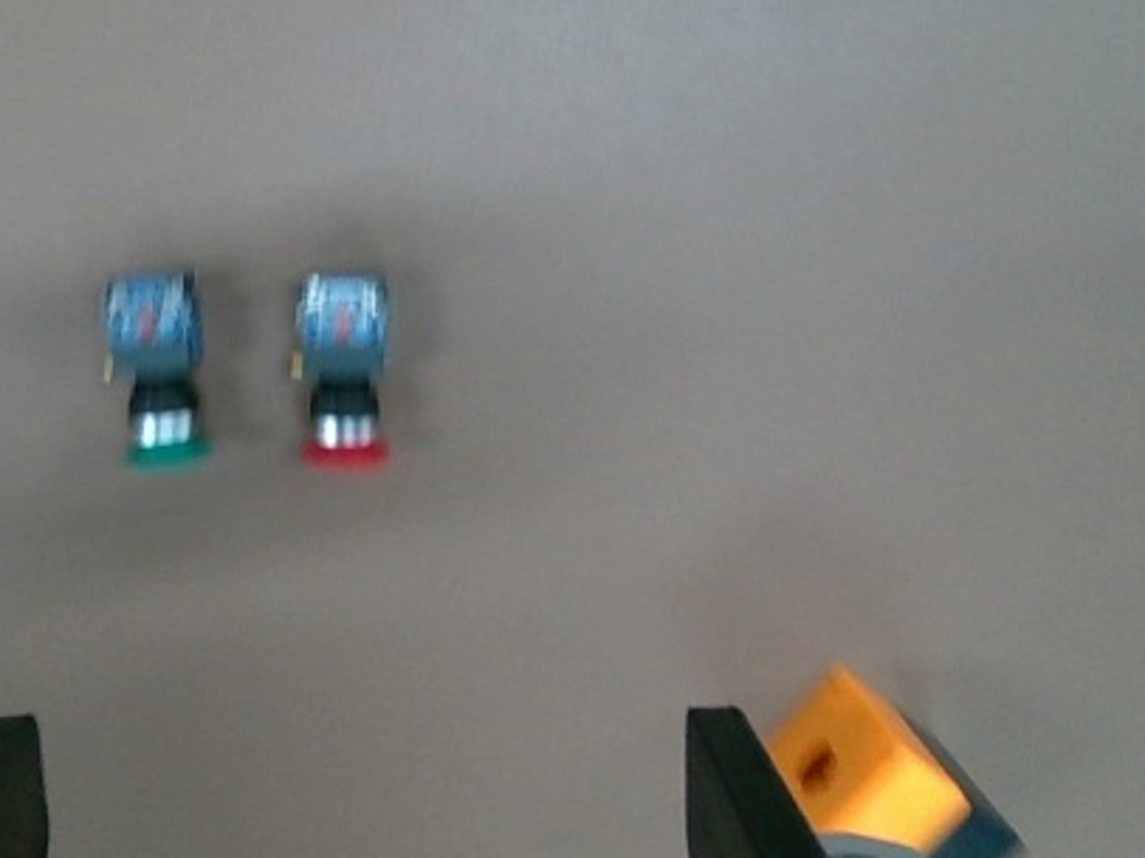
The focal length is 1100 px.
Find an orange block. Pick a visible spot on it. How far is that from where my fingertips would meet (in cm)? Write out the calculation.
Where the fingertips would meet: at (366, 729), depth ≈ 16.4 cm
Orange block: at (861, 777), depth ≈ 43.3 cm
Ahead = object depth - fingertip depth = 43.3 - 16.4 = 26.9 cm
Right of the fingertips ≈ 18.0 cm
Down from the fingertips ≈ 11.8 cm
Total distance = √(ahead² + right² + down²) = √(26.9² + 18.0² + 11.8²) = 34.5 cm
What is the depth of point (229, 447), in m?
0.480
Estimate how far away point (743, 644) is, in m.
0.493
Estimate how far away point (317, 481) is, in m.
0.482
